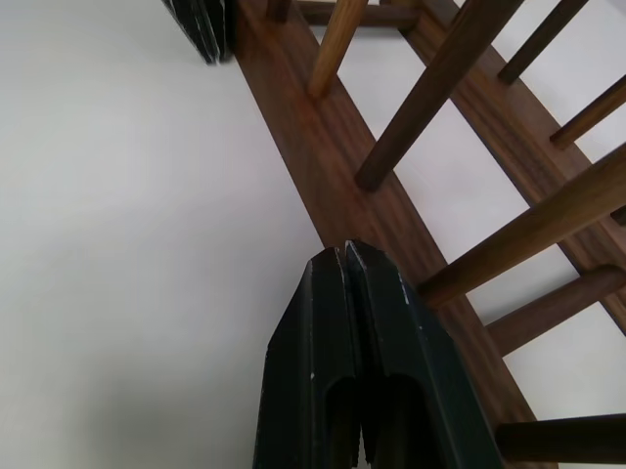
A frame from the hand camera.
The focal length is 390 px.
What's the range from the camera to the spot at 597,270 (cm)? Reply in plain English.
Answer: It's roughly 15.5 cm from the lens.
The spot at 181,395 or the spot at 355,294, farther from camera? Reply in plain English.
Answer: The spot at 181,395, it's more distant.
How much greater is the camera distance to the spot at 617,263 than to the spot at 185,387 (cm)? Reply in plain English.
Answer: I'd say 5.5 cm.
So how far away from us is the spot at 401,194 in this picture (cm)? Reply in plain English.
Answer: Depth: 12.0 cm.
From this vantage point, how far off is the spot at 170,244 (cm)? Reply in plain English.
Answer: It's about 11.5 cm away.
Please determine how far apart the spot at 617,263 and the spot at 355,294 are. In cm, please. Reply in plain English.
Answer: approx 14.0 cm
